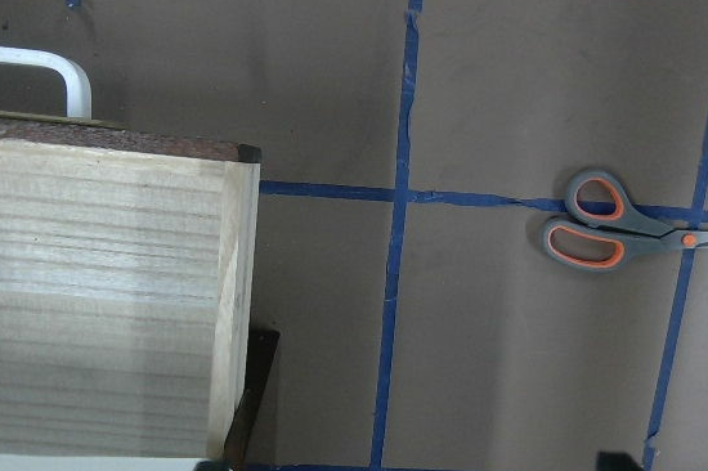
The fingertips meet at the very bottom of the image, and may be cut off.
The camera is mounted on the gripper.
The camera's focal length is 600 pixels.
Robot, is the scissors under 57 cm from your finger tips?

Yep

